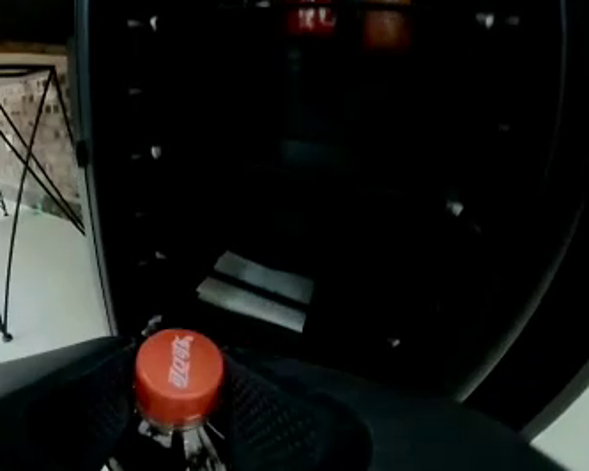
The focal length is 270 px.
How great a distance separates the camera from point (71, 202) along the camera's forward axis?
984mm

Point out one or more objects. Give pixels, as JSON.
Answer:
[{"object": "soda bottle", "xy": [174, 429]}]

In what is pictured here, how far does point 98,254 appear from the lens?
24.0 centimetres

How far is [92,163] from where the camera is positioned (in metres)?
0.193

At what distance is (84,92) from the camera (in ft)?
0.526

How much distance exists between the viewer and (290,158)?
0.431 metres
